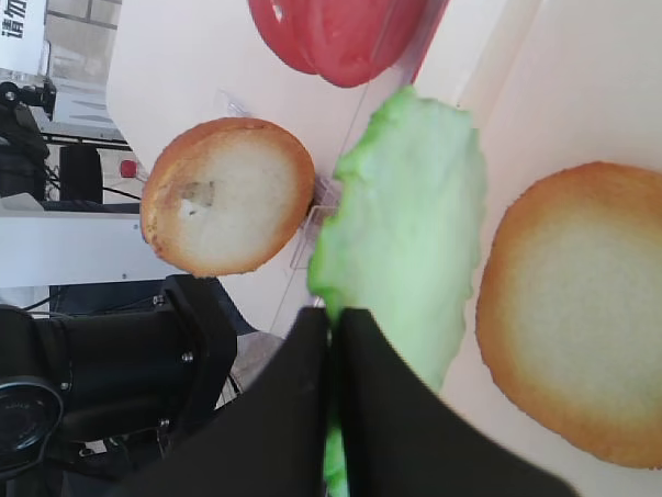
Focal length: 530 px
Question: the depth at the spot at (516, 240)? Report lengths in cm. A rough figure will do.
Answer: Around 20 cm.

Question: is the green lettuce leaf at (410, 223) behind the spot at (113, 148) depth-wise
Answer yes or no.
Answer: No.

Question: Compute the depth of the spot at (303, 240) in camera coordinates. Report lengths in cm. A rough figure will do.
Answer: Around 32 cm.

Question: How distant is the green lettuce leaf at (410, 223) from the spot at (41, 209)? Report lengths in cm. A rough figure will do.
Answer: Around 89 cm.

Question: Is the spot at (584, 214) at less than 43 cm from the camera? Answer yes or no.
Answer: Yes.

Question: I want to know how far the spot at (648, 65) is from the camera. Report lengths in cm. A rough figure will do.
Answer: Around 18 cm.

